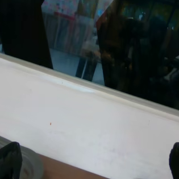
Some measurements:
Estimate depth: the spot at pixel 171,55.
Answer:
Around 620 mm.
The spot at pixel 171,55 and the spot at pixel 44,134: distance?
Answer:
About 578 mm.
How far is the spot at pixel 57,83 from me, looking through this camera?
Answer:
Somewhere near 689 mm.
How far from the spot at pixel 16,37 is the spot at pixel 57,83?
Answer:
Somewhere around 234 mm.
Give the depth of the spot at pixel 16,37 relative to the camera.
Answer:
Its depth is about 695 mm.
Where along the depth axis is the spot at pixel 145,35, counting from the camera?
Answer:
Close to 612 mm.
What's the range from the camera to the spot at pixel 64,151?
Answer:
The camera is 791 mm from the spot at pixel 64,151.
